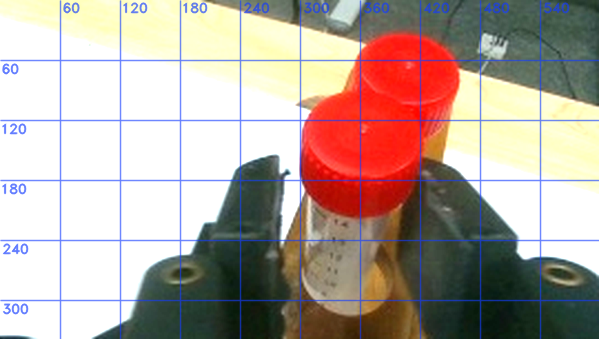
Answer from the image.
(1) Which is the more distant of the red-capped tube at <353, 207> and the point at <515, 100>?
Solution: the point at <515, 100>
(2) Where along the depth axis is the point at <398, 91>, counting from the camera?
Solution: 88 millimetres
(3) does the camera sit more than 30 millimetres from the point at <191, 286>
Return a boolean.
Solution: true
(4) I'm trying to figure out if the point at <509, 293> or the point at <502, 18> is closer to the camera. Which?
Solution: the point at <509, 293>
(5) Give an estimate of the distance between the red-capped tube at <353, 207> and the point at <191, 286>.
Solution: 25 millimetres
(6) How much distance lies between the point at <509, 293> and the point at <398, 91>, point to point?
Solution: 39 millimetres
